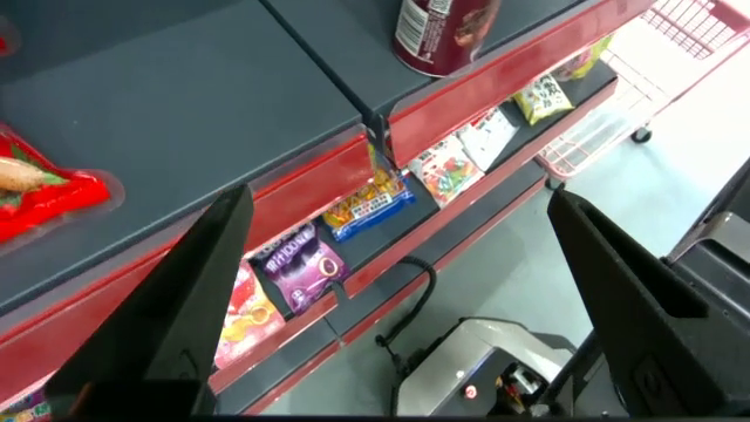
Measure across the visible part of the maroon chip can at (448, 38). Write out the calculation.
Actual span: about 6.2 cm
Endpoints: (394, 38), (484, 38)
Span in the image = 484 - 394 = 90 px
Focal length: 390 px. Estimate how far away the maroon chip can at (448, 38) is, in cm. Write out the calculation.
Depth = focal length * actual span / span in the image = 390 * 6.2 / 90 = 26.9 cm
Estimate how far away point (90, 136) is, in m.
0.227
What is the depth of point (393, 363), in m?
1.076
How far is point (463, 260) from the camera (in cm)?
124.6
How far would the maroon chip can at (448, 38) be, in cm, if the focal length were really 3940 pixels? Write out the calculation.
Depth = focal length * actual span / span in the image = 3940 * 6.2 / 90 = 271.4 cm
